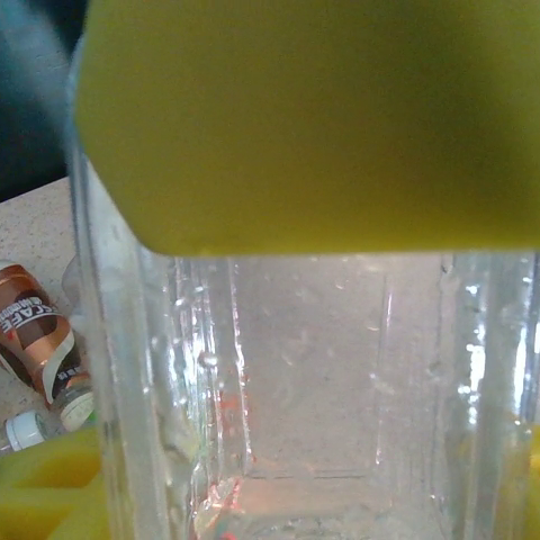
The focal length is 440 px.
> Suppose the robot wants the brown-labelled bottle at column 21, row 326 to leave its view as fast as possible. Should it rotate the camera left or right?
Right
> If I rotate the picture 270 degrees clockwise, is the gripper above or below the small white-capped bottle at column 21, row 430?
Above
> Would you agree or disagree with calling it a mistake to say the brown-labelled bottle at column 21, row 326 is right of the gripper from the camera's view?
Agree
